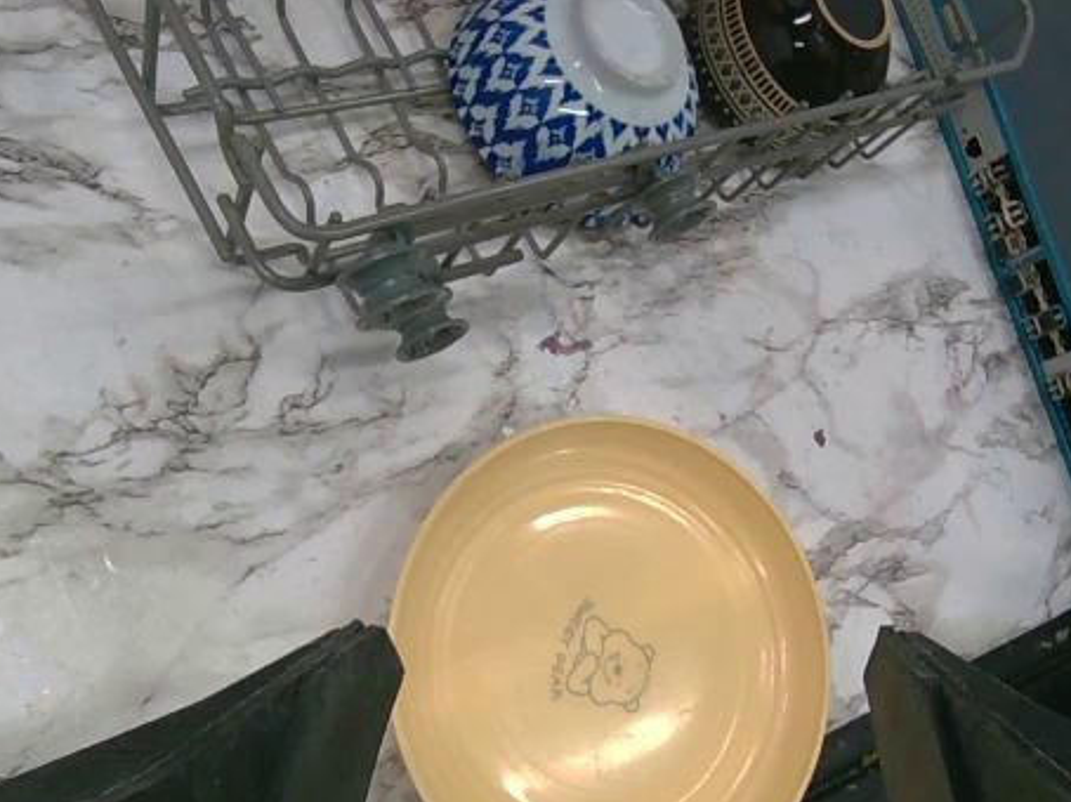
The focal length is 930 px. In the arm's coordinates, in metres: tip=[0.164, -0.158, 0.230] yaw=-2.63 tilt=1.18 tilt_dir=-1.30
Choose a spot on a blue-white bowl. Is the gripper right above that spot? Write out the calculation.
Blue-white bowl: at (569, 62)
Where the gripper would land: (338, 711)
Offset right in the image ≈ 0.054 m
Offset up in the image ≈ 0.253 m
Image right, in the arm's axes = (cos(yaw), sin(yaw)) = (cos(-2.63), sin(-2.63)) = (-0.872, -0.490)
Image up, in the arm's axes = (-sin(yaw), cos(yaw)) = (0.490, -0.872)
Move = offset right × image right + offset up × image up = 0.054 × (-0.872, -0.490) + 0.253 × (0.490, -0.872) = (0.077, -0.247) m
New position = tip + move = (0.164, -0.158) + (0.077, -0.247) = (0.241, -0.405) m
Distance to move = √(0.077² + (-0.247)²) = 0.259 m
Lined up (within 0.02 m)? 0.259 ≥ 0.02, so no
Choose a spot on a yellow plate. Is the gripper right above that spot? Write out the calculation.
Yellow plate: at (609, 635)
Where the gripper would land: (338, 711)
Offset right in the image ≈ 0.108 m
Offset up in the image ≈ 0.035 m
Image right, in the arm's axes = (cos(yaw), sin(yaw)) = (cos(-2.63), sin(-2.63)) = (-0.872, -0.490)
Image up, in the arm's axes = (-sin(yaw), cos(yaw)) = (0.490, -0.872)
Move = offset right × image right + offset up × image up = 0.108 × (-0.872, -0.490) + 0.035 × (0.490, -0.872) = (-0.077, -0.083) m
New position = tip + move = (0.164, -0.158) + (-0.077, -0.083) = (0.087, -0.241) m
Distance to move = √((-0.077)² + (-0.083)²) = 0.113 m
Lined up (within 0.02 m)? 0.113 ≥ 0.02, so no
